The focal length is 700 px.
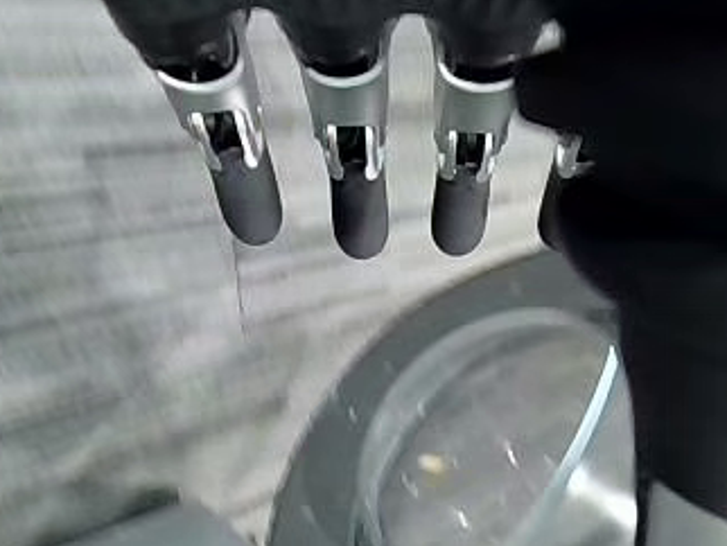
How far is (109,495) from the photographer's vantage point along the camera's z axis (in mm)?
702

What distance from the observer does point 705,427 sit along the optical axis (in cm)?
6.6

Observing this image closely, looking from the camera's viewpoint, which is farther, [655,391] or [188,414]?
[188,414]

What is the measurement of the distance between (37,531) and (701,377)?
0.72 meters

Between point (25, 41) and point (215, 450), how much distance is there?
1.325 feet

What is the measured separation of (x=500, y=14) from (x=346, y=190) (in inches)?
4.48

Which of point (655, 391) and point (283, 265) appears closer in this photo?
point (655, 391)

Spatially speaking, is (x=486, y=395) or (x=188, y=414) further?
(x=188, y=414)

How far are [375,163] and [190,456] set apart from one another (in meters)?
0.63

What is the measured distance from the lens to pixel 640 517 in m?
0.08

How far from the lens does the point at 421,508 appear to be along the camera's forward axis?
498 mm

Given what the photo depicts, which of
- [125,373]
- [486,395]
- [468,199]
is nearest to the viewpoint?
[468,199]

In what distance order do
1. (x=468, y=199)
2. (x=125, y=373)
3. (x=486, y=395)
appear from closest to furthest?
(x=468, y=199) < (x=486, y=395) < (x=125, y=373)

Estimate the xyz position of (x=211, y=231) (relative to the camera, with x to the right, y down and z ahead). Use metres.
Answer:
(-0.146, -0.037, 0.730)

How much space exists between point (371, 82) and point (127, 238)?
1.813 ft

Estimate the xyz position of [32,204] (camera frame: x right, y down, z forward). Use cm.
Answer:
(-26.5, -5.0, 63.3)

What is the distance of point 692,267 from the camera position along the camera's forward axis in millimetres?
61

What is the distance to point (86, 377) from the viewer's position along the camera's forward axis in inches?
26.56

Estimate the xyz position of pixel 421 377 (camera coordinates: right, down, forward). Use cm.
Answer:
(4.5, 8.4, 56.3)

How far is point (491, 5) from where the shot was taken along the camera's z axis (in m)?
0.09

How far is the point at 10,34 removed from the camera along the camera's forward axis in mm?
612

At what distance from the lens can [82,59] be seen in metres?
0.64

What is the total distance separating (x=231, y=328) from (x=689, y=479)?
712mm
